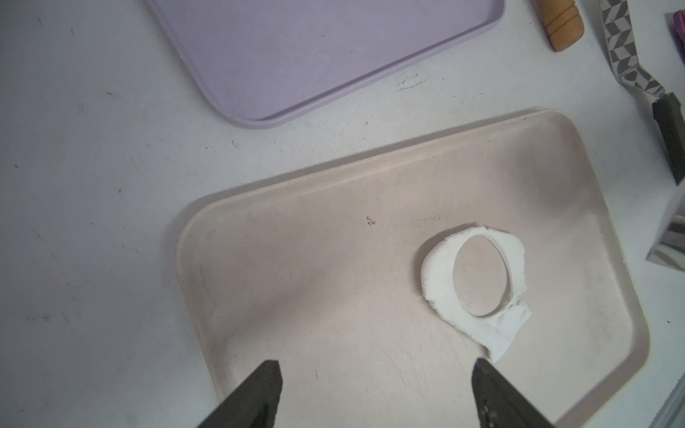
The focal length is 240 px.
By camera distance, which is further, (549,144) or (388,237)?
(549,144)

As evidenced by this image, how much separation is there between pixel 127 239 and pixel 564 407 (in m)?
0.38

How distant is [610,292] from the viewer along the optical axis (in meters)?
0.26

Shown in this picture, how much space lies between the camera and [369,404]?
17.8 centimetres

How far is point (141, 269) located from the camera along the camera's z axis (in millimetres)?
150

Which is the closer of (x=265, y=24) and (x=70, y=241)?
(x=70, y=241)

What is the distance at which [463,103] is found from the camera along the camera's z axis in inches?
9.22

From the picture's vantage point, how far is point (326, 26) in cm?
20.0

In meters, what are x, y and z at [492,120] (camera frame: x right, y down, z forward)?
(0.139, -0.096, 0.242)

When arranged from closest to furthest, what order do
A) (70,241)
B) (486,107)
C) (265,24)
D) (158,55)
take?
(70,241), (158,55), (265,24), (486,107)

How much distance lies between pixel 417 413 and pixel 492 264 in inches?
5.22

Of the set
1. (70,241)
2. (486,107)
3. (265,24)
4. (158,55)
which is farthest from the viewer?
(486,107)

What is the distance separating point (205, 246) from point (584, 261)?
0.36m

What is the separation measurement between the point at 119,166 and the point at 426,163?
0.735 feet

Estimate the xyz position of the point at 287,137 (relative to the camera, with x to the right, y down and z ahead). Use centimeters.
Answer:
(-5.0, -6.1, 18.3)

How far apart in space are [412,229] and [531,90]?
211mm

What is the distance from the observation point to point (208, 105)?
6.72 inches

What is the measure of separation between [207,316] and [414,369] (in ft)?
0.51

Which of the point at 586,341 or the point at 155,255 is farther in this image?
the point at 586,341

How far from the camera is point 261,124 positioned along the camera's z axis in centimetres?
17.5

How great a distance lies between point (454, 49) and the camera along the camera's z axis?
240mm

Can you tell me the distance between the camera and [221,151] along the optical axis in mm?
170

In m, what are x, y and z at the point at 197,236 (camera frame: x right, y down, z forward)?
(-0.104, 0.009, 0.159)
